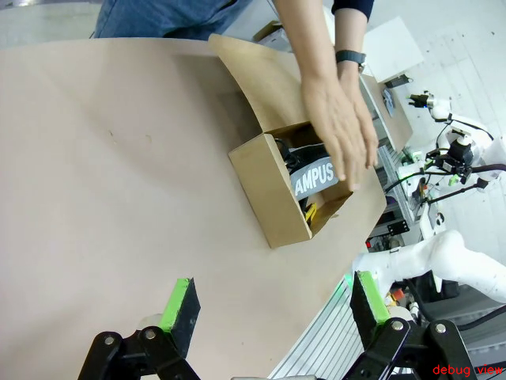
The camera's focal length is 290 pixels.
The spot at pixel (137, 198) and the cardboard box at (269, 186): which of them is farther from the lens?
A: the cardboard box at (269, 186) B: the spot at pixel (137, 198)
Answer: A
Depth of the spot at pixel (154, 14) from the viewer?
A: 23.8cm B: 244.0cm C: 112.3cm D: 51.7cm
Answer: D
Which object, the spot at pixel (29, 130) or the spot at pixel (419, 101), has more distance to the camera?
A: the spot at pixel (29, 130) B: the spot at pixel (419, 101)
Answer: B
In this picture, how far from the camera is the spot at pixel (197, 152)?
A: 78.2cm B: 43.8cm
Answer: B
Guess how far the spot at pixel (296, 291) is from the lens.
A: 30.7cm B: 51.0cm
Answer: B
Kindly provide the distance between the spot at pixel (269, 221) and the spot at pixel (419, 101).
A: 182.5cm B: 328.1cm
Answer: A
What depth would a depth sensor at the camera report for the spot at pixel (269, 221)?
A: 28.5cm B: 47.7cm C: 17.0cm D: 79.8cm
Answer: B
